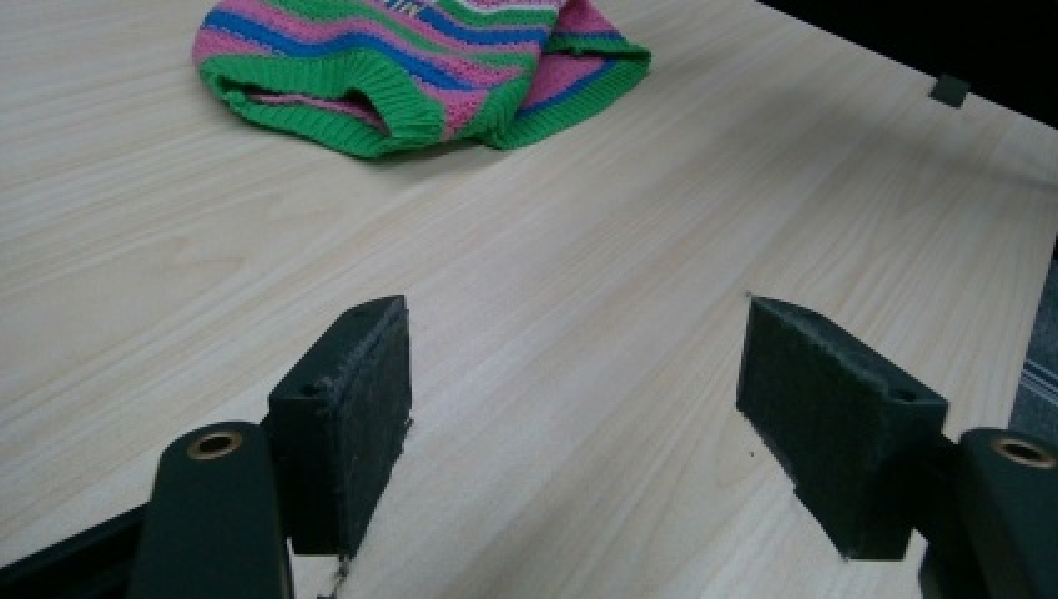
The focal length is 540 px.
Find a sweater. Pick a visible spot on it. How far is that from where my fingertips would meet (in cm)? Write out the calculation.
Where the fingertips would meet: at (575, 335), depth: about 11.4 cm
Sweater: at (412, 66), depth: about 24.8 cm
Ahead = object depth - fingertip depth = 24.8 - 11.4 = 13.4 cm
Right of the fingertips: about -6.3 cm
Down from the fingertips: about -11.5 cm
Total distance = sqrt(ahead^2 + right^2 + down^2) = sqrt(13.4^2 + (-6.3)^2 + (-11.5)^2) = 18.7 cm
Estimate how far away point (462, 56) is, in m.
0.268
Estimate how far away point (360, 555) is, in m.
0.137
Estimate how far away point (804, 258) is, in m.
0.237
